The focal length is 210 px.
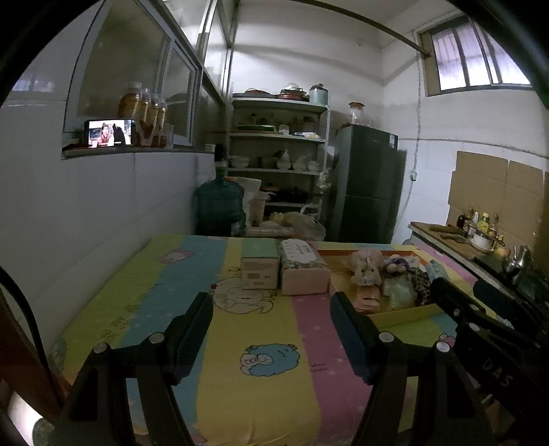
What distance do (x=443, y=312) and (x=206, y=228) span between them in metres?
1.127

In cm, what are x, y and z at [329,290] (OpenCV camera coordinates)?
(10.3, 9.3, 36.3)

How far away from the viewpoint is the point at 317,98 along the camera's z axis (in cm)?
176.9

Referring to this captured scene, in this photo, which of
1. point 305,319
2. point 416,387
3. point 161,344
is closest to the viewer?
point 161,344

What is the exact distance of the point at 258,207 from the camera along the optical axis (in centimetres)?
159.1

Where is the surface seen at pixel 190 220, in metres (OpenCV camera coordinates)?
(-0.426, -0.100, 1.033)

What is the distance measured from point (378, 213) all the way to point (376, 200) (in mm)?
151

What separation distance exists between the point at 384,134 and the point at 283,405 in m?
2.238

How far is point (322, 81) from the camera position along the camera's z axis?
1.974 m

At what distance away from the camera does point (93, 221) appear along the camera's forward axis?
310mm

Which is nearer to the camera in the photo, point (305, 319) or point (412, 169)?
point (305, 319)

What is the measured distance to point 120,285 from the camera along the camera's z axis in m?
0.339

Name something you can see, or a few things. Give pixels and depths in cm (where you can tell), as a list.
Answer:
- pink tissue box (304,271): 34.6 cm
- beige plush animal (367,269): 35.1 cm
- blue water jug (220,206)
- shallow orange-rimmed tray (405,316): 27.6 cm
- green-topped carton (259,271): 36.4 cm

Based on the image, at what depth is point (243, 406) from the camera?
16.8 centimetres

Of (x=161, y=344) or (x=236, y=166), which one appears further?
(x=236, y=166)

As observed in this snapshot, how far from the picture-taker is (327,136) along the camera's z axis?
186.7 centimetres

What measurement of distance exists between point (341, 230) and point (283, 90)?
158.3 cm

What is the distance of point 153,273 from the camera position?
395 millimetres
